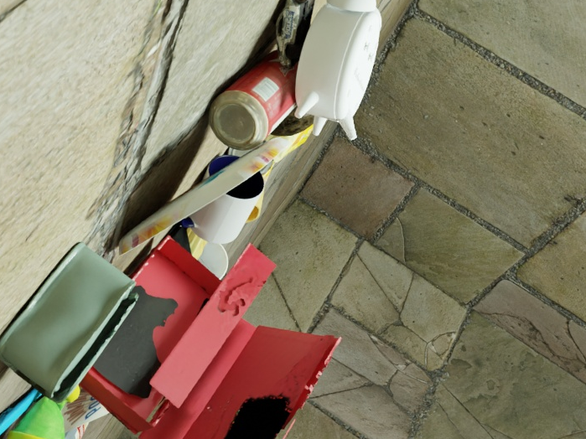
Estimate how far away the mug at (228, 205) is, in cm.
102.8
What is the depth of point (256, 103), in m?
0.822
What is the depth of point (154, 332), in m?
1.043
